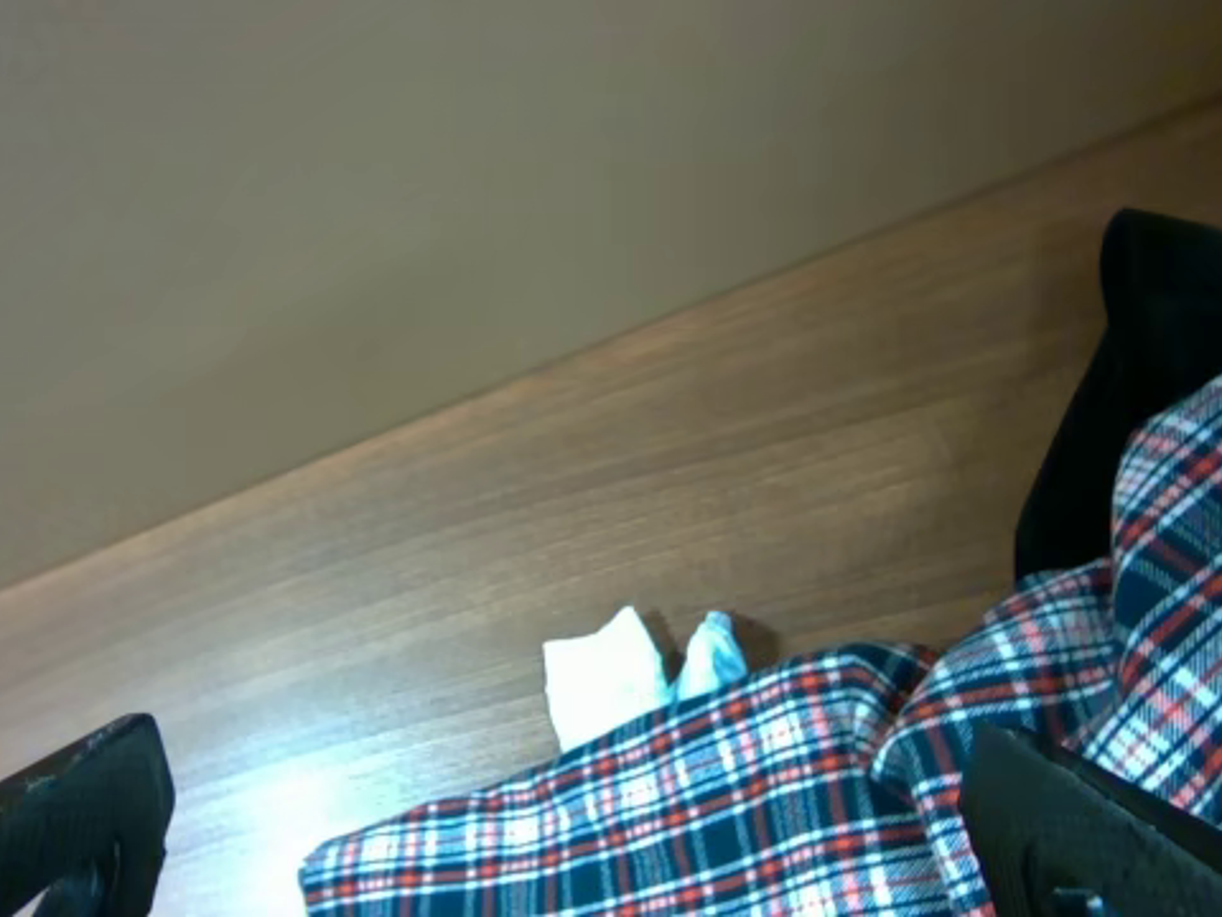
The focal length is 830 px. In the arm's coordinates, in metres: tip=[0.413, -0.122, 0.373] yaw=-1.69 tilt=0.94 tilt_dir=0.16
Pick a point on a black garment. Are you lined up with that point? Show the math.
Black garment: pixel (1207, 306)
Going straight down, the gripper lands at: (832, 836)
Offset right in the picture ~ 0.204 m
Offset up in the picture ~ 0.232 m
Picture right, in the arm's axes = (cos(yaw), sin(yaw)) = (cos(-1.69), sin(-1.69)) = (-0.119, -0.993)
Picture up, in the arm's axes = (-sin(yaw), cos(yaw)) = (0.993, -0.119)
Move = offset right * picture right + offset up * picture up = 0.204 * (-0.119, -0.993) + 0.232 * (0.993, -0.119) = (0.206, -0.230) m
Target = tip + move = (0.413, -0.122) + (0.206, -0.230) = (0.619, -0.352) m
Length of the move = sqrt(0.206**2 + (-0.230)**2) = 0.309 m
Lined up (within 0.02 m)? 0.309 >= 0.02, so no
